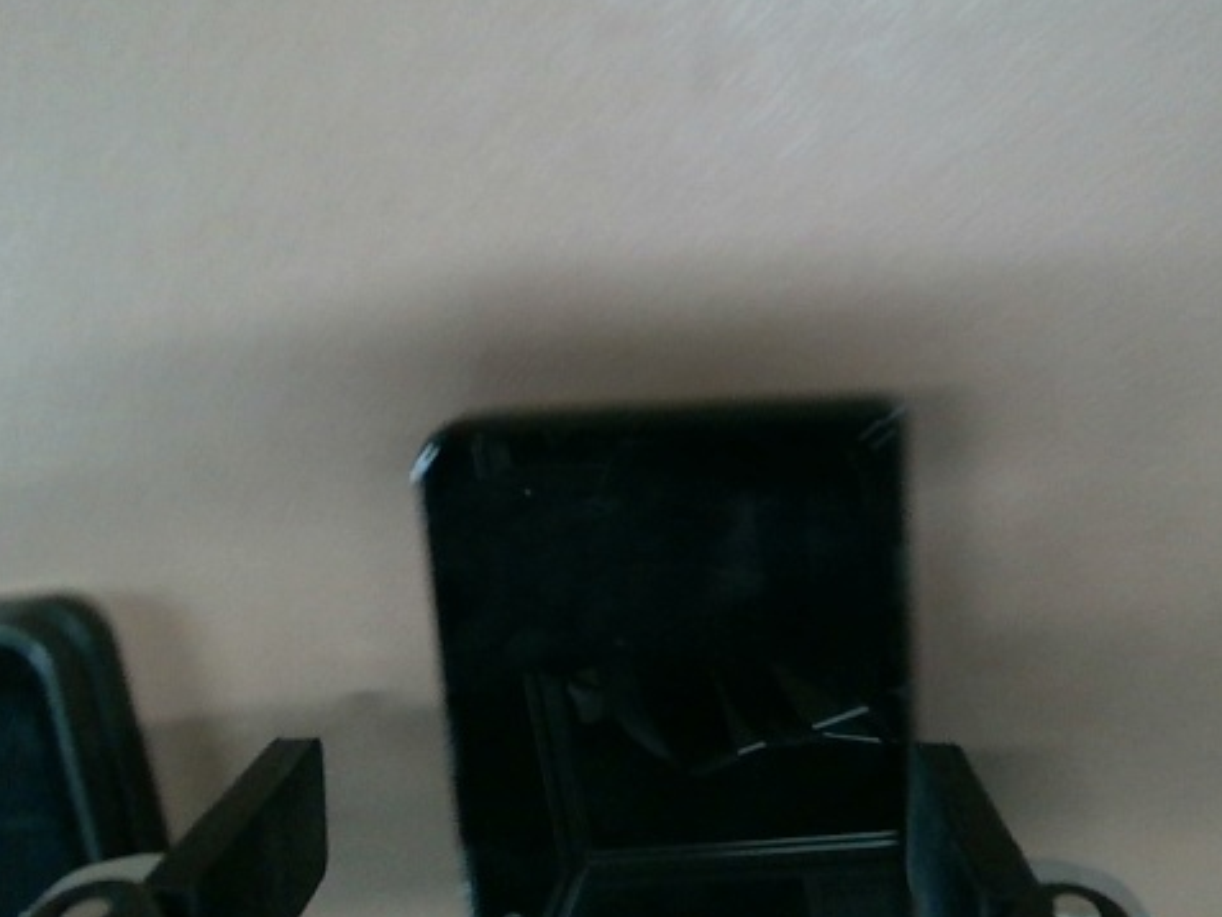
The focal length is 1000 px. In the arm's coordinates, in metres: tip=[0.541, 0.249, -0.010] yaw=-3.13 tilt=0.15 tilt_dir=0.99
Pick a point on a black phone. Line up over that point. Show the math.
Black phone: at (675, 636)
Going straight down, the gripper lands at: (619, 765)
Error right in the picture ≈ 0.011 m
Error up in the picture ≈ 0.030 m
Picture right, in the arm's axes = (cos(yaw), sin(yaw)) = (cos(-3.13), sin(-3.13)) = (-1.000, -0.012)
Picture up, in the arm's axes = (-sin(yaw), cos(yaw)) = (0.012, -1.000)
Move = error right * picture right + error up * picture up = 0.011 * (-1.000, -0.012) + 0.030 * (0.012, -1.000) = (-0.011, -0.030) m
Target = tip + move = (0.541, 0.249) + (-0.011, -0.030) = (0.530, 0.219) m
Length of the move = sqrt((-0.011)^2 + (-0.030)^2) = 0.032 m
Lined up to begin with (within 0.02 m)? 0.032 >= 0.02, so no
